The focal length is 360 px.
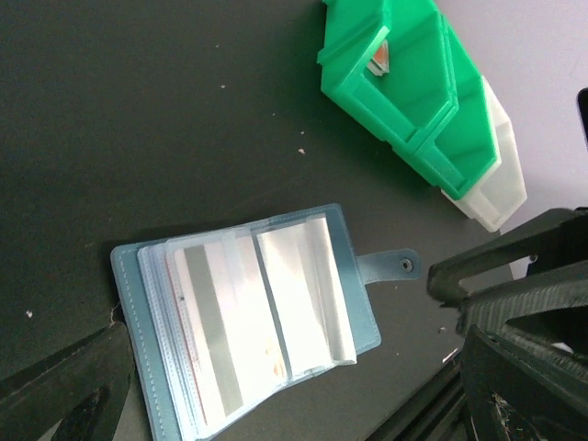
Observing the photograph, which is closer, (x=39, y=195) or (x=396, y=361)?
(x=39, y=195)

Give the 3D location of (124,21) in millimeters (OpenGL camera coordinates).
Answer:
(-98, 116, -205)

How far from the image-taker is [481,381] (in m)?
0.08

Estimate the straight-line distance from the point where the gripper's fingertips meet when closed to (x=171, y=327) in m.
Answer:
0.10

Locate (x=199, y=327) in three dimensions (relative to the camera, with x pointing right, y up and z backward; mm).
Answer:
(-47, -51, -177)

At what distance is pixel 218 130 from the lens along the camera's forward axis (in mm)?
236

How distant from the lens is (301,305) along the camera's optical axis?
22.6cm

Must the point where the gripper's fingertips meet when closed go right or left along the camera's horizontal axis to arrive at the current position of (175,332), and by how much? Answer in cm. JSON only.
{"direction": "left", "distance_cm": 5.7}

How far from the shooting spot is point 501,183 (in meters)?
0.52

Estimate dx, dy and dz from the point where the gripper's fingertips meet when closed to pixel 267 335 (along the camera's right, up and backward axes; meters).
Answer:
(-0.016, -0.031, -0.112)

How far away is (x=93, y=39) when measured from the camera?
18.9 cm

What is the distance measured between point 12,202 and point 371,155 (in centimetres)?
30.5

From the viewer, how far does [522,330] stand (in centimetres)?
17.2

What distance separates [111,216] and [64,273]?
34mm

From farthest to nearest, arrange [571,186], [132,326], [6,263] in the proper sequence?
[571,186], [132,326], [6,263]

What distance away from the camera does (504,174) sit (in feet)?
1.73

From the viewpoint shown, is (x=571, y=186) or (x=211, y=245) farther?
(x=571, y=186)

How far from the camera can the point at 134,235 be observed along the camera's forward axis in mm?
181

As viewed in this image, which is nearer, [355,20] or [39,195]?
[39,195]

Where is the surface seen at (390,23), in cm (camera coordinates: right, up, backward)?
(7.6, 16.1, -28.8)

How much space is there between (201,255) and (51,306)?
6.8 centimetres

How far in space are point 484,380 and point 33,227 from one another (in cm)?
17.3

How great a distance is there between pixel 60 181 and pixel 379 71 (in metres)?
0.36

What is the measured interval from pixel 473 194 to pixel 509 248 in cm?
31.6

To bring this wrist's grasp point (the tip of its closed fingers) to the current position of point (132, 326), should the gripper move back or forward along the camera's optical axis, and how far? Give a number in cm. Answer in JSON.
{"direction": "forward", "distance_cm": 6.7}

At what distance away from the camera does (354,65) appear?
0.29 meters

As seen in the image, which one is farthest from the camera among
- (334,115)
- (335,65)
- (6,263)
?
(334,115)
